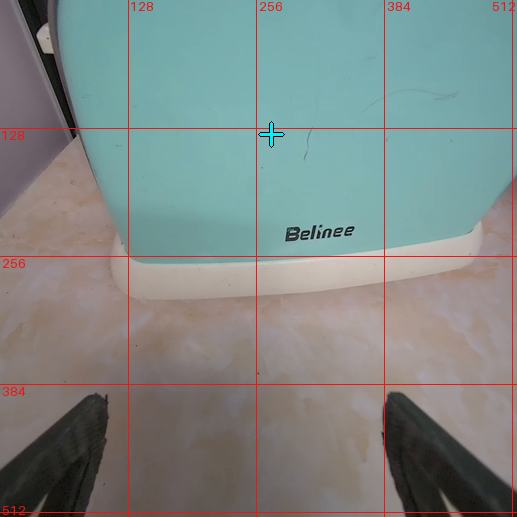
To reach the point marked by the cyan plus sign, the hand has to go right.
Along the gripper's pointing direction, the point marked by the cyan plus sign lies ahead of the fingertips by 7.7 centimetres.
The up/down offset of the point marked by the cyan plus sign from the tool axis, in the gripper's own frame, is 7.2 centimetres up.
